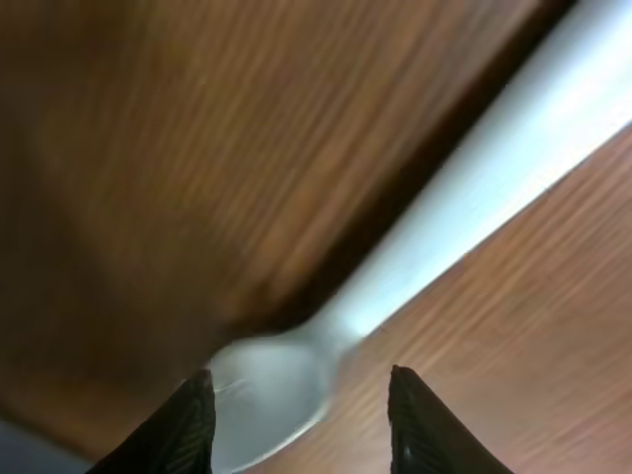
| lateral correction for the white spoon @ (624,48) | right |
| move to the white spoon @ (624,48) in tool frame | 5.7 cm to the right, 7.0 cm up and 0.8 cm forward |
